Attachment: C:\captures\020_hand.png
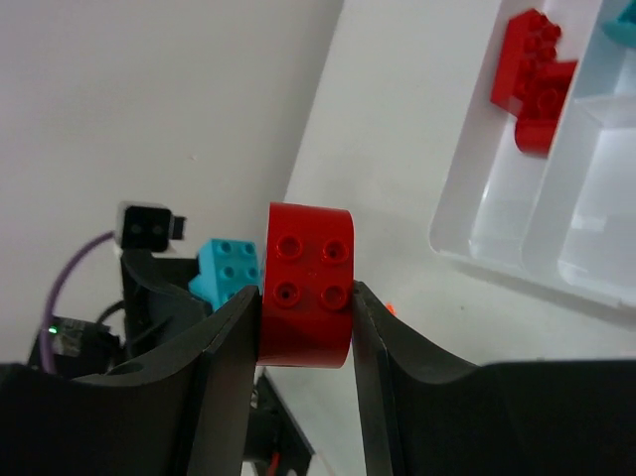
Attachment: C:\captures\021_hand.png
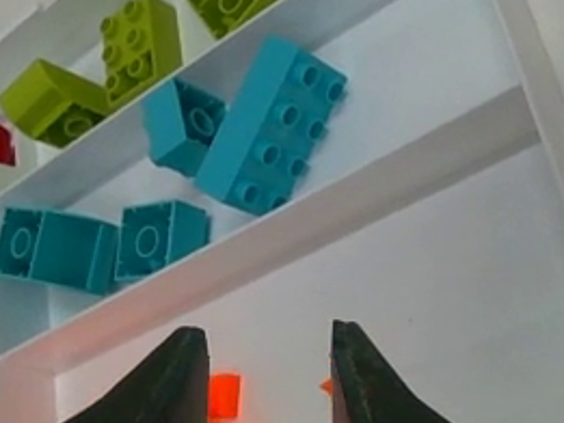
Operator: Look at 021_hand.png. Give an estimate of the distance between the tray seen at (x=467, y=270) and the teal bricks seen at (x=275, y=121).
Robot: 88 millimeters.
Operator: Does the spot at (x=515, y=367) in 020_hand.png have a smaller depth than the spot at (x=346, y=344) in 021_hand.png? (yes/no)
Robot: Yes.
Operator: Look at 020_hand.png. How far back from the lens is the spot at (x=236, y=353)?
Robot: 102 millimeters.
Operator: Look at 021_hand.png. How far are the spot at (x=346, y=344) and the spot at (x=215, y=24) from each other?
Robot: 249 millimeters.
